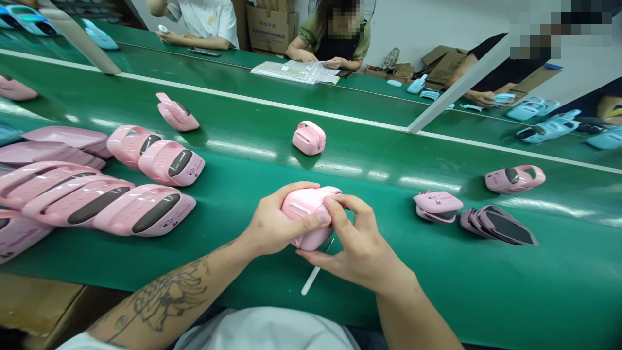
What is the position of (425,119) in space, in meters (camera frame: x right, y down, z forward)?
(0.462, -0.297, 0.615)

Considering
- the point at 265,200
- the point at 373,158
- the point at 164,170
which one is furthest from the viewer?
the point at 373,158

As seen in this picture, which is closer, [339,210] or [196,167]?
[339,210]

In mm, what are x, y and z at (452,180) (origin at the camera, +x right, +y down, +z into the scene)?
(497, 25, 535)

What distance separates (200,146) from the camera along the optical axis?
0.488 metres

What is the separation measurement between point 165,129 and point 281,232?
0.646 metres

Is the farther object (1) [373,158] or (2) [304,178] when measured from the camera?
(1) [373,158]

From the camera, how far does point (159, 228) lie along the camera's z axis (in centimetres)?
28.0

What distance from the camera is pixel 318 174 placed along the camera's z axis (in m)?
0.454

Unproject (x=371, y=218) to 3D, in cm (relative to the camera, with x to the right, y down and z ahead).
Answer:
(7.3, 6.9, 18.4)

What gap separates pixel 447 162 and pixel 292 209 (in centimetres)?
68.6

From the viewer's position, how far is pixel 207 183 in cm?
38.7

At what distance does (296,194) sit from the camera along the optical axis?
0.699 feet

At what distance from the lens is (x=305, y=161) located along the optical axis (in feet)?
1.608

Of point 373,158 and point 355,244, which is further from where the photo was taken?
point 373,158

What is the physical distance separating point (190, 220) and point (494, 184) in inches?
36.16

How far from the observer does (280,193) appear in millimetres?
218

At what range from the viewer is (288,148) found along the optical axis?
0.511m

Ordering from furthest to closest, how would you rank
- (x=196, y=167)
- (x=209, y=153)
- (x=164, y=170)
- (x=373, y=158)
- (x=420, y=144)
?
(x=420, y=144) → (x=373, y=158) → (x=209, y=153) → (x=196, y=167) → (x=164, y=170)

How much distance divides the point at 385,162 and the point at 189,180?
58.3 cm

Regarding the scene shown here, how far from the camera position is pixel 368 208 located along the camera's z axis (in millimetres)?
184

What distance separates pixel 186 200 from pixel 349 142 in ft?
1.812

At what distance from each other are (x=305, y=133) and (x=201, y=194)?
0.347 m
